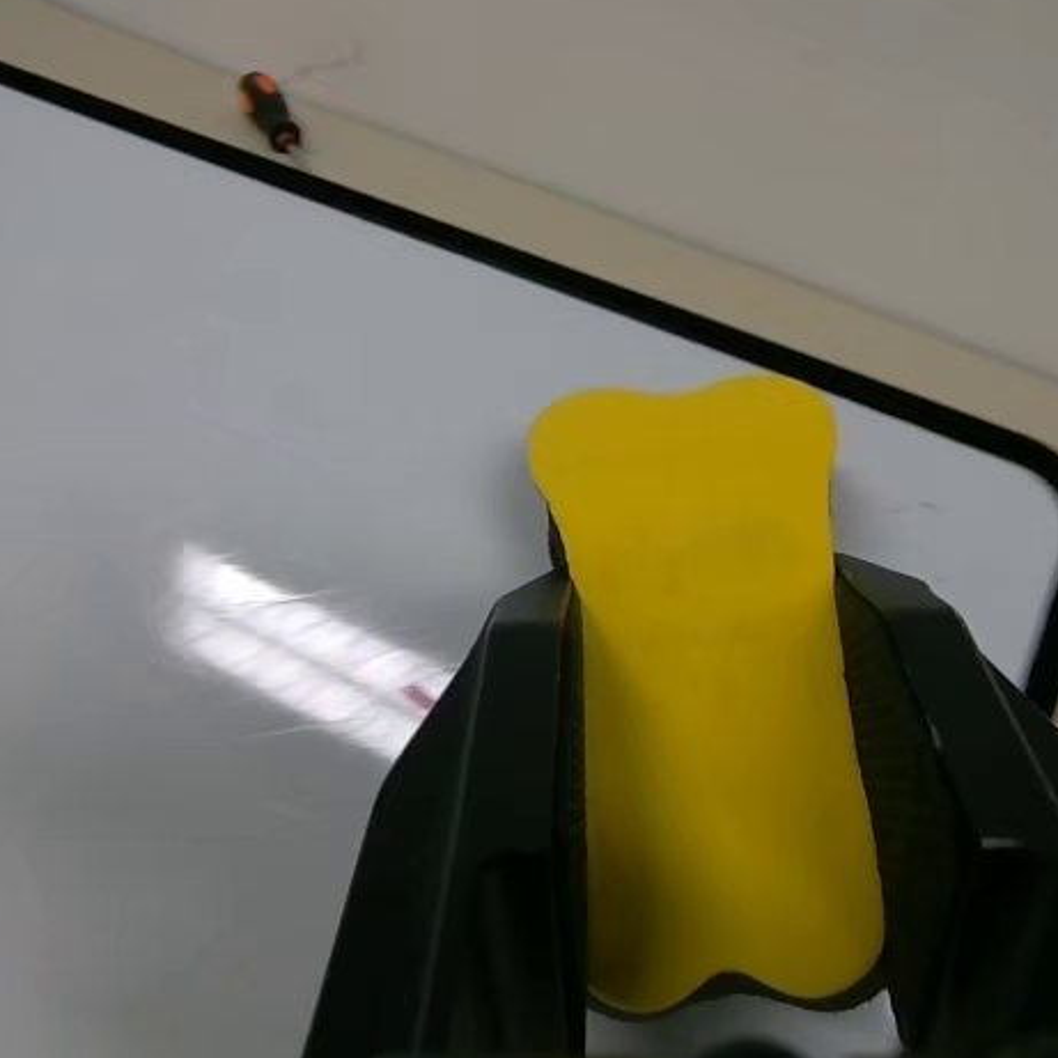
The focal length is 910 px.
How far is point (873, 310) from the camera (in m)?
0.14
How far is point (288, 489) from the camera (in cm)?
12.6
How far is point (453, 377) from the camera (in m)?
0.13
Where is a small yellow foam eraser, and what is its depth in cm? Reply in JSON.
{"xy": [708, 680], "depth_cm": 9.1}
